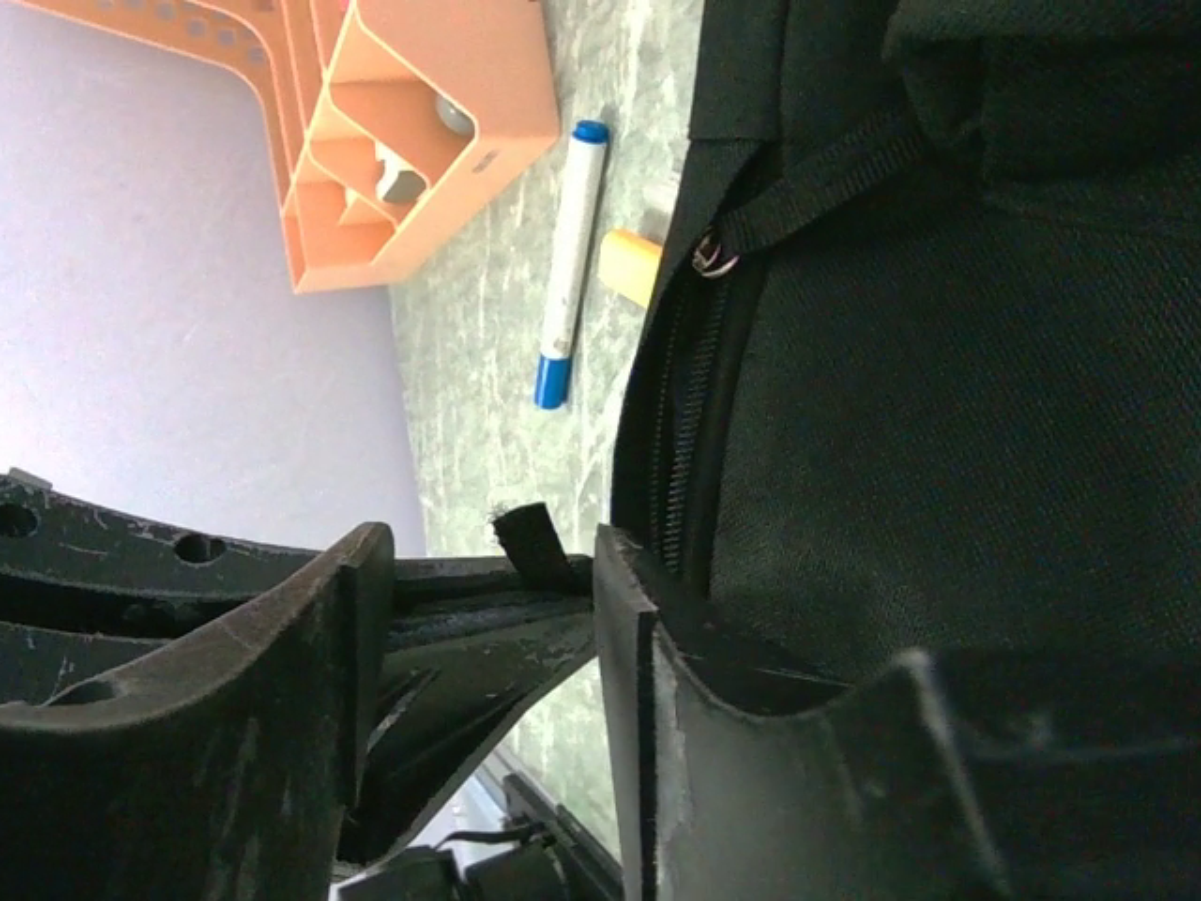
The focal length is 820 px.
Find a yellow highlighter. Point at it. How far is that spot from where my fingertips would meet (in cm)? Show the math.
Where the fingertips would meet: pixel (493, 549), depth ≈ 14.9 cm
Yellow highlighter: pixel (629, 254), depth ≈ 31.5 cm
Forward = object depth − fingertip depth = 31.5 − 14.9 = 16.6 cm
Right of the fingertips ≈ 4.6 cm
Down from the fingertips ≈ -9.3 cm
Straight-line distance = √(forward² + right² + down²) = √(16.6² + 4.6² + (-9.3)²) = 19.6 cm
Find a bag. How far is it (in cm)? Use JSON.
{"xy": [959, 445], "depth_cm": 14.3}
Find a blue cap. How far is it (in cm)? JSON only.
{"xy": [552, 385], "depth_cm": 41.7}
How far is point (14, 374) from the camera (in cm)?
64.3
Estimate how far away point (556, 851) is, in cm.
51.6
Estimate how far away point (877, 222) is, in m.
0.152
